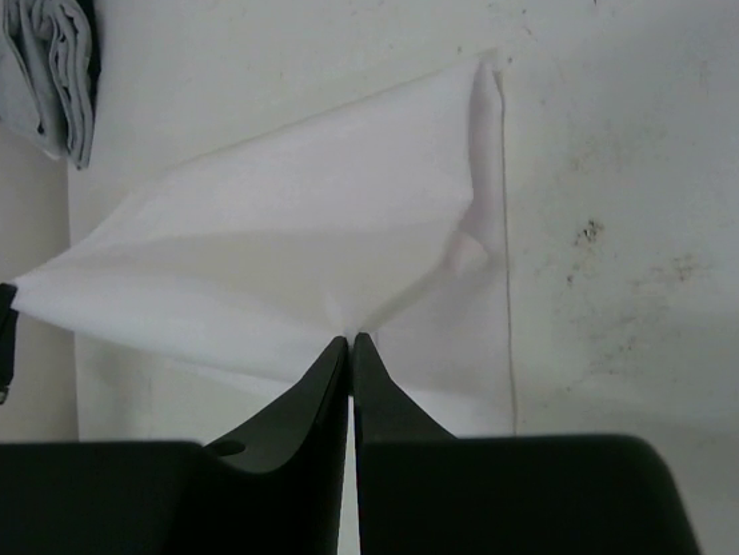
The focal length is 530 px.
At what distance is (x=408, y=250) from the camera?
0.232 meters

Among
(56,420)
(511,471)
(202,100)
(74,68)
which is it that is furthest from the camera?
(56,420)

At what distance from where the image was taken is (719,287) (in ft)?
0.504

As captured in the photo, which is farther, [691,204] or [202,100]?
[202,100]

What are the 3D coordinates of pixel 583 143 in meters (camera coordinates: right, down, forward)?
(0.075, -0.047, 0.182)

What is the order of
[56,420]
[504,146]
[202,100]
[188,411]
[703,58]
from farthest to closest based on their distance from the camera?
[56,420]
[188,411]
[202,100]
[504,146]
[703,58]

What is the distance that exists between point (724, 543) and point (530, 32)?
0.182m

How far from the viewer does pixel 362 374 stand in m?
0.112

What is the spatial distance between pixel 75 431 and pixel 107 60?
52.7cm

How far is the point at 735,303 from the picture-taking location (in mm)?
151

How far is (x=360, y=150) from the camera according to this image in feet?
0.838

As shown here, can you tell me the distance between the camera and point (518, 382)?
205mm

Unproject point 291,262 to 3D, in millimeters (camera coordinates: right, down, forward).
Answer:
(-39, -8, 262)

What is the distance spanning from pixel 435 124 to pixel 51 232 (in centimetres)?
71.9

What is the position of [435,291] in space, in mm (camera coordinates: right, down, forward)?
(29, 6, 232)

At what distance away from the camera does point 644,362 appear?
17.0 cm

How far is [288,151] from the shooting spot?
0.936 feet

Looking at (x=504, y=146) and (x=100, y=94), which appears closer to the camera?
(x=504, y=146)

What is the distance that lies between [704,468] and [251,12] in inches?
13.72

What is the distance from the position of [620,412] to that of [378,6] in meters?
0.212

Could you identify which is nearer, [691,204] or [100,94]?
[691,204]

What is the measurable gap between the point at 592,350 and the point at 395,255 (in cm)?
9.2

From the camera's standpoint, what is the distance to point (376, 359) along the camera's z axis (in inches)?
4.89
